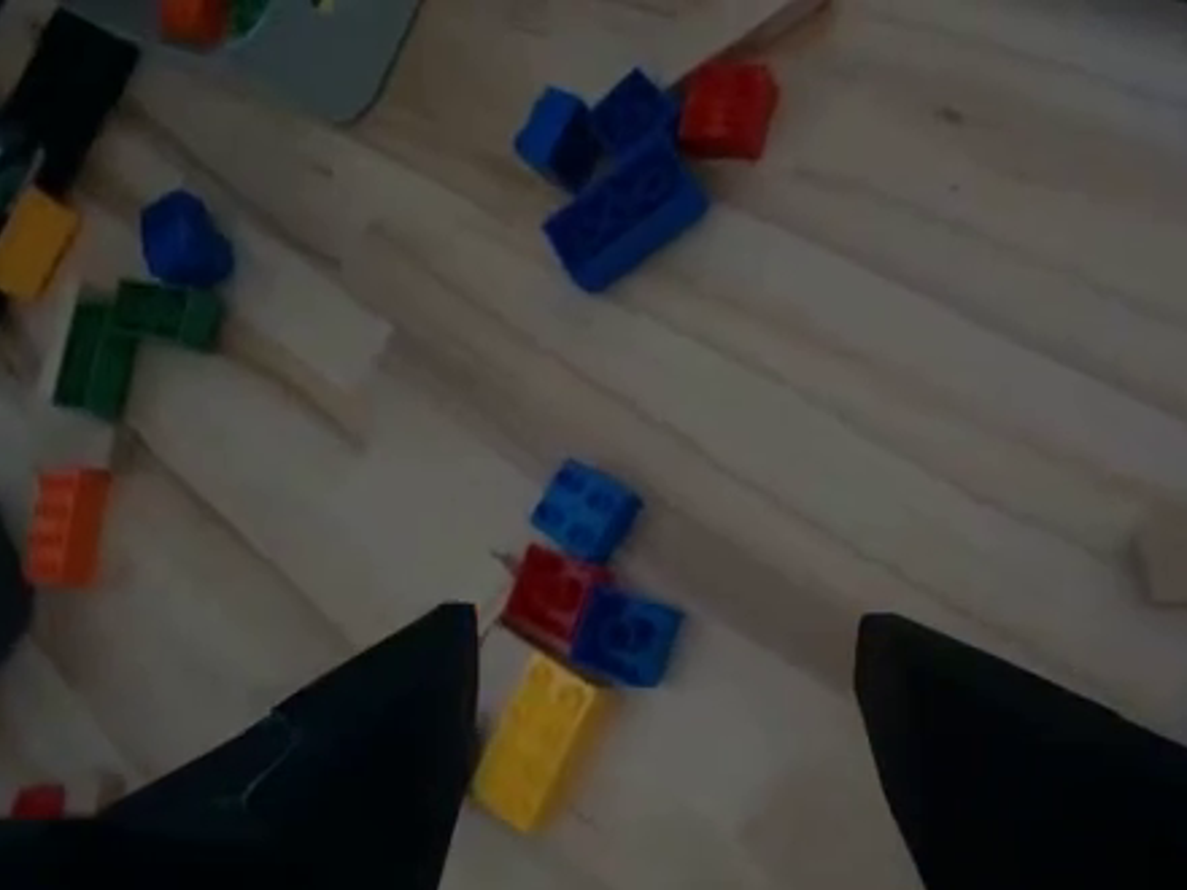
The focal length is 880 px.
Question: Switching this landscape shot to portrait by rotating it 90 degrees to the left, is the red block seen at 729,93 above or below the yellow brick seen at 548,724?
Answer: above

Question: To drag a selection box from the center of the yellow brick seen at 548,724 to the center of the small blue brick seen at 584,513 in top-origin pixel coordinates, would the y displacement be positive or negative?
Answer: negative

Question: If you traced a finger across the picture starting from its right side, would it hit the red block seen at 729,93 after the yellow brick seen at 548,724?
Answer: no

